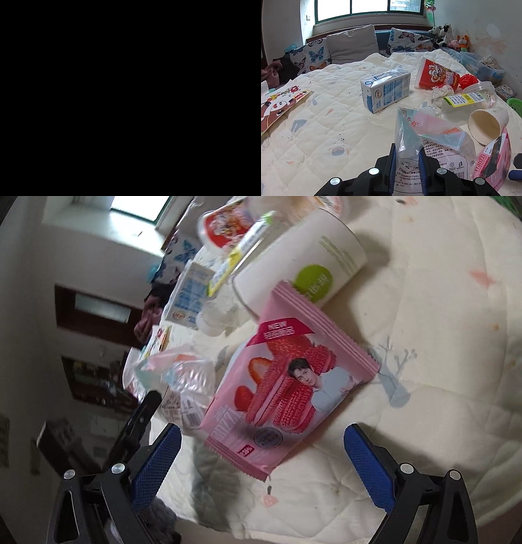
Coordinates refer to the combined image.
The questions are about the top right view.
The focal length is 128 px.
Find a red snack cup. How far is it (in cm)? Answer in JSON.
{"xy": [437, 76], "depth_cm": 30.6}
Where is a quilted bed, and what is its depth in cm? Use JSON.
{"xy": [313, 130], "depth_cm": 22.0}
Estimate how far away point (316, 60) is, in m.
1.120
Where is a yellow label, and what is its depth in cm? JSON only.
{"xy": [466, 100], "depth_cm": 22.6}
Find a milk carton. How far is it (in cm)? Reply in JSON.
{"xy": [386, 90], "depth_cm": 25.1}
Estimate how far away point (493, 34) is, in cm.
87.4
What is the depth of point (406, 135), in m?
0.110
